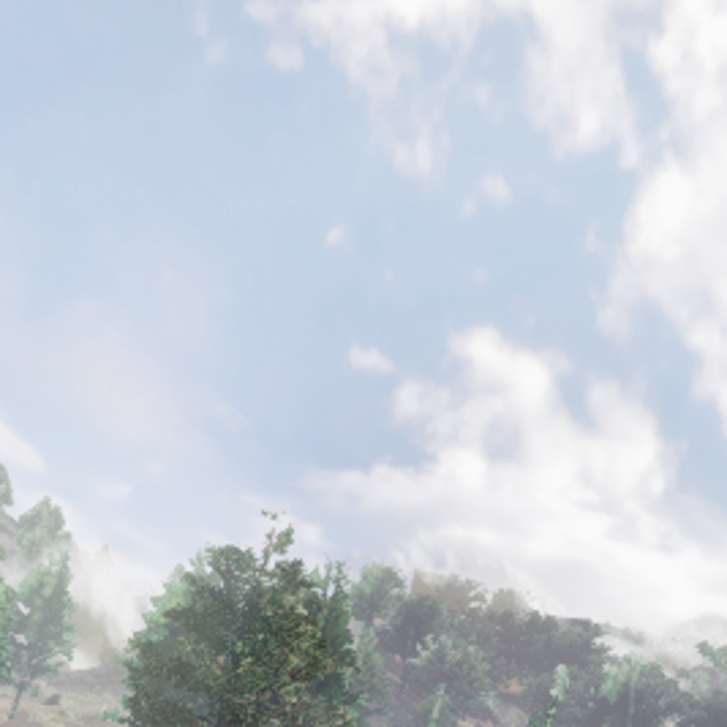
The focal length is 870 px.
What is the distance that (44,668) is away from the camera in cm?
5851

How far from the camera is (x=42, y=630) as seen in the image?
5866cm

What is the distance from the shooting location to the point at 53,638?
57025 mm

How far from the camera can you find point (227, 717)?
862 inches

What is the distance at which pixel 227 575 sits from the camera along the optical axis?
2249cm

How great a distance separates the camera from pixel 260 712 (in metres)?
20.9

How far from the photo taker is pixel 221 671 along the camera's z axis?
21.4m
